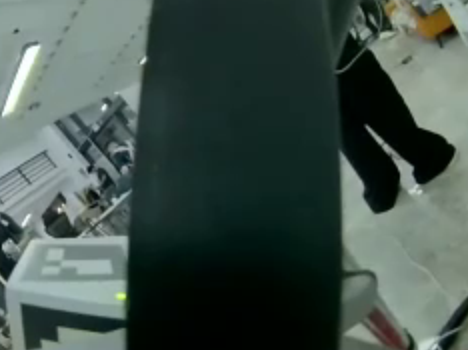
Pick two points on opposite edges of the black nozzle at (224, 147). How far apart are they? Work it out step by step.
Physical size ≈ 5.4 cm
Endpoints: (138, 140), (337, 157)
Size in pixels = √((337 - 138)² + (157 - 140)²) = 200 px
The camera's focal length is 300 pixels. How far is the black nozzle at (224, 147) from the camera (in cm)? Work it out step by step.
Distance = focal length × physical size / size in pixels = 300 × 5.4 / 200 = 8.1 cm
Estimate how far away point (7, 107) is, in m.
3.079
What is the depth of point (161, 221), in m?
0.078
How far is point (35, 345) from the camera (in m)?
0.107
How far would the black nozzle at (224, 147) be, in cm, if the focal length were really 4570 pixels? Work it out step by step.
Distance = focal length × physical size / size in pixels = 4570 × 5.4 / 200 = 123.4 cm
